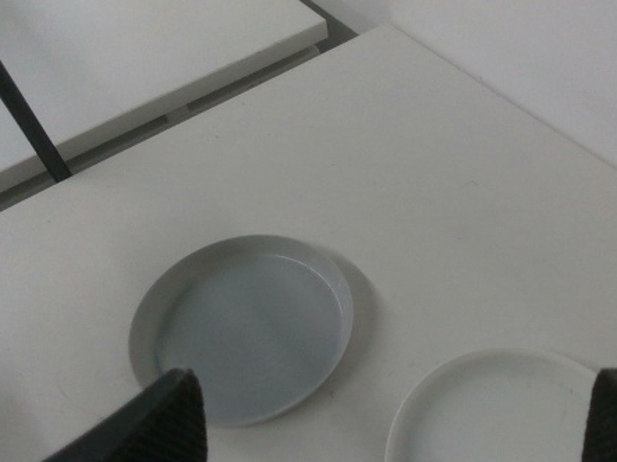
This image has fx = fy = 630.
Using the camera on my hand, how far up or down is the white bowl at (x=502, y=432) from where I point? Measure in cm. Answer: 20.7 centimetres down in the tool frame.
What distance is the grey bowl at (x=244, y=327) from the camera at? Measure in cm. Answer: About 52.9 centimetres.
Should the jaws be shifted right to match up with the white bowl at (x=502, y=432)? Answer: Yes.
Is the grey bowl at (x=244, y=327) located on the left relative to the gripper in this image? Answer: Yes.
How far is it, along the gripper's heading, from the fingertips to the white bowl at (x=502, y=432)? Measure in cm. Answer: Looks like 28.6 centimetres.
